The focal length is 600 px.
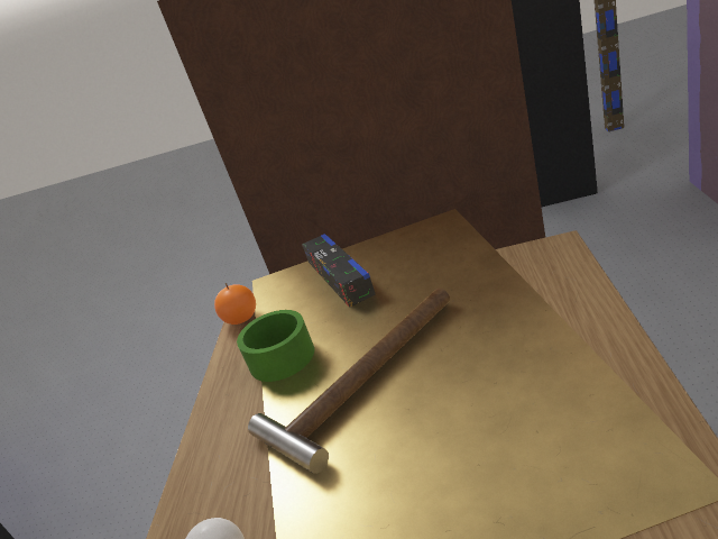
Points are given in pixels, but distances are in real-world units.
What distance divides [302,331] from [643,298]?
56.74 inches

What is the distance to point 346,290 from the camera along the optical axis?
872mm

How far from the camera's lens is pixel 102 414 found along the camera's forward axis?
2143mm

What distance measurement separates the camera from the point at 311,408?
2.228 ft

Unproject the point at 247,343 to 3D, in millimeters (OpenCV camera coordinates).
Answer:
(-151, 99, 814)

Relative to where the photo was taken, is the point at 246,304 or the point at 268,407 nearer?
the point at 268,407

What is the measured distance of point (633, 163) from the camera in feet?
8.699

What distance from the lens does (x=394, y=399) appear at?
69.2 cm

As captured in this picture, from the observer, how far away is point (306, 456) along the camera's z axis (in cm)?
61.9

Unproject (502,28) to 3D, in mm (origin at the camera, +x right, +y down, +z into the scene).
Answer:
(248, -417, 1043)

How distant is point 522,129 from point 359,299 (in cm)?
49.7

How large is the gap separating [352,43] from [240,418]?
2.215ft

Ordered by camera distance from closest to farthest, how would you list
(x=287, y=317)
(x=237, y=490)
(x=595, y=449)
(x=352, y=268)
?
(x=595, y=449)
(x=237, y=490)
(x=287, y=317)
(x=352, y=268)

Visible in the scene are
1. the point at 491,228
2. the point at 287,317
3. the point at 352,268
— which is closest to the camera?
the point at 287,317

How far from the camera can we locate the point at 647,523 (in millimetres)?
484

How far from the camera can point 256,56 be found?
42.19 inches

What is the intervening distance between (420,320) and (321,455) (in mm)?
230

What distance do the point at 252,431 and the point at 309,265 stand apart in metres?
0.402

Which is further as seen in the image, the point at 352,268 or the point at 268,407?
the point at 352,268

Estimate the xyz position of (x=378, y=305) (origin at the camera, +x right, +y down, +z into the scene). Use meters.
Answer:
(0.028, 0.053, 0.867)

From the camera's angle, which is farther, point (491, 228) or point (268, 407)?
point (491, 228)

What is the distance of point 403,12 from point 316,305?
528 mm

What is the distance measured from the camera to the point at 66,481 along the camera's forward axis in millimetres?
1889
